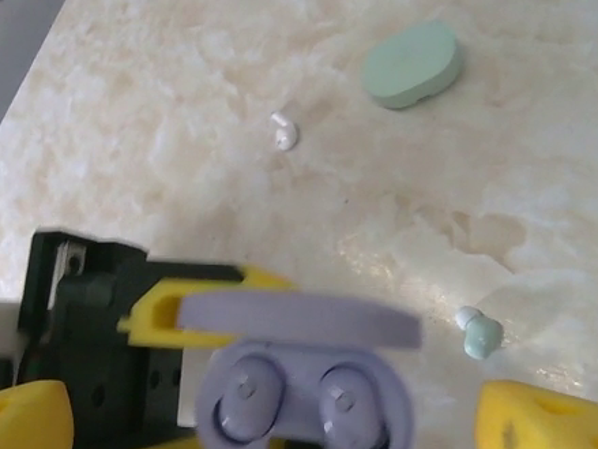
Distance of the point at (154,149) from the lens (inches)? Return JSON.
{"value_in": 17.3}

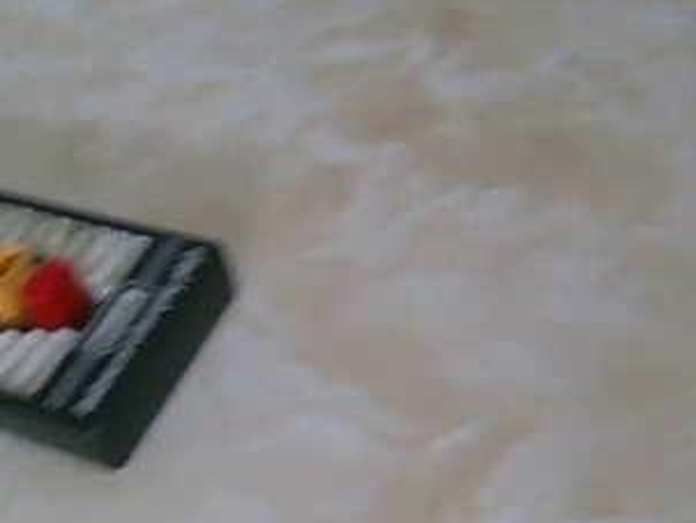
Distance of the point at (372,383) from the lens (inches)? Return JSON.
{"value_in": 9.4}

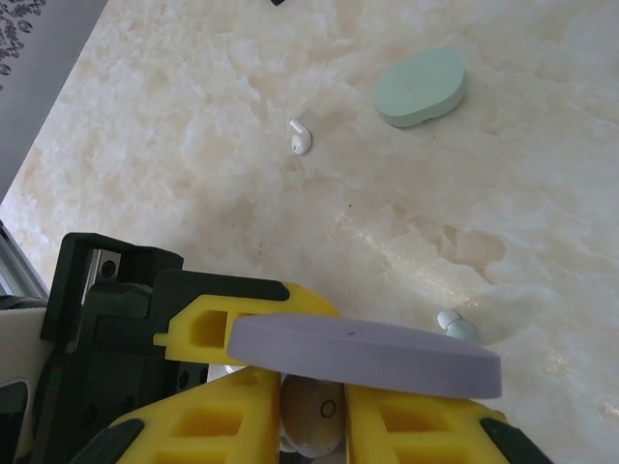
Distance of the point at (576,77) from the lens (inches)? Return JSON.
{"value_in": 8.9}

